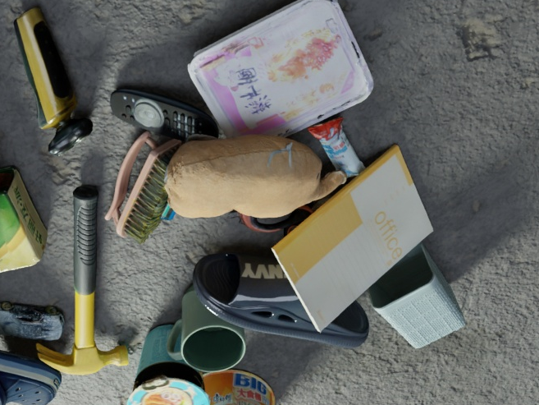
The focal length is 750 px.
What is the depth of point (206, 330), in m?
0.970
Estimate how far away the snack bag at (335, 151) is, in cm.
91.0
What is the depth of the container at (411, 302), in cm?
100.3
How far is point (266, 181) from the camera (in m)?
0.799
